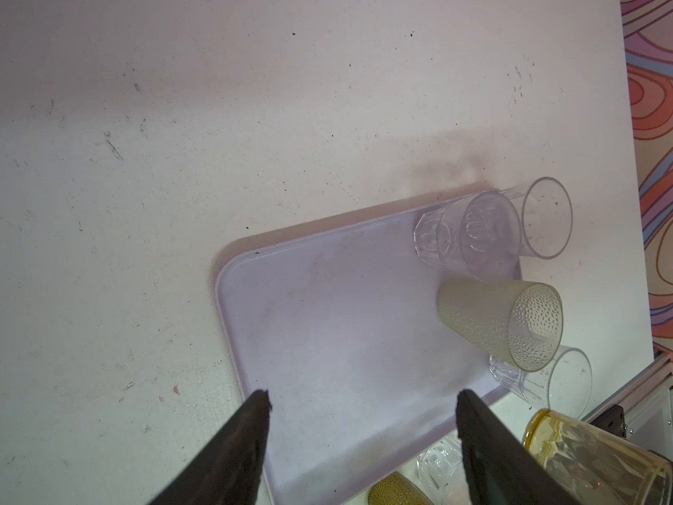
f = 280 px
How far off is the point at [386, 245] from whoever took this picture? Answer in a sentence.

Along the camera's viewing axis, the point at [386, 245] is 0.324 m out.

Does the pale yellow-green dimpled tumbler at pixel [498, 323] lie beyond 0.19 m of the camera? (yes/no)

Yes

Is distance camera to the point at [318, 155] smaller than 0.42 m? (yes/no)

Yes

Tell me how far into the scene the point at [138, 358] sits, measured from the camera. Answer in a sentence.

In this image, the depth of the point at [138, 358] is roughly 0.257 m.

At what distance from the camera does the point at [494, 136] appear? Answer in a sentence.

The camera depth at the point at [494, 136] is 0.375 m.

